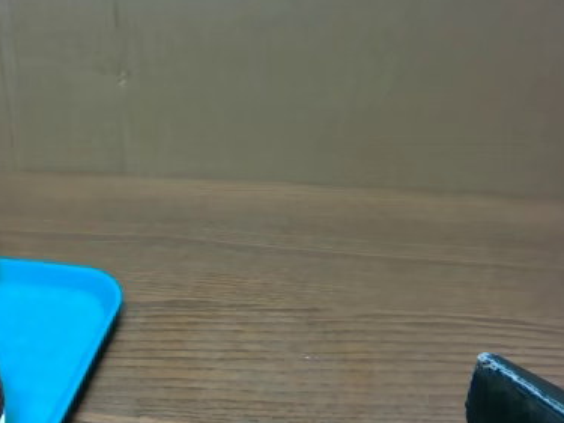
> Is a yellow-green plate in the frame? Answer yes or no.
no
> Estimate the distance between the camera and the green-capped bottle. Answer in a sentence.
I can't see the green-capped bottle here.
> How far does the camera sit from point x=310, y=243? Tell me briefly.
Roughly 49.7 cm from the viewpoint.
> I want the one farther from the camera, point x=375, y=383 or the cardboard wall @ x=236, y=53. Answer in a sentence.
The cardboard wall @ x=236, y=53 lies farther out.
